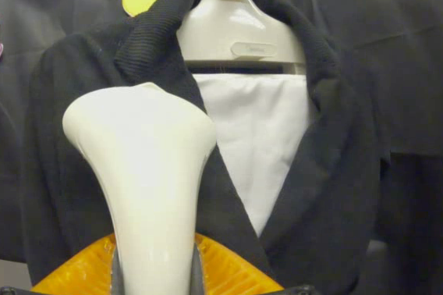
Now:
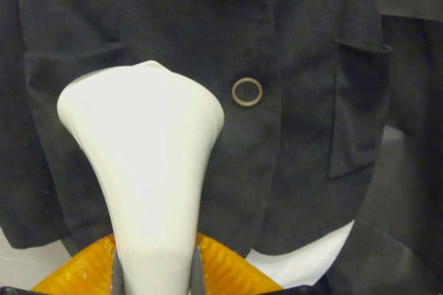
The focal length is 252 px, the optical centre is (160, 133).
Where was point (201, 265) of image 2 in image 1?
on the gripper
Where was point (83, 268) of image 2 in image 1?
on the gripper
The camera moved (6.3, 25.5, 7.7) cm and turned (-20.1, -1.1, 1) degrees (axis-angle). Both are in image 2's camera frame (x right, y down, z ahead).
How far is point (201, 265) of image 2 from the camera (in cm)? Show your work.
In image 1: it moves with the camera, so can't triangulate
Depth ≈ 9.8 cm
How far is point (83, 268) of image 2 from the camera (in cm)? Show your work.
In image 1: it moves with the camera, so can't triangulate
Depth ≈ 9.3 cm
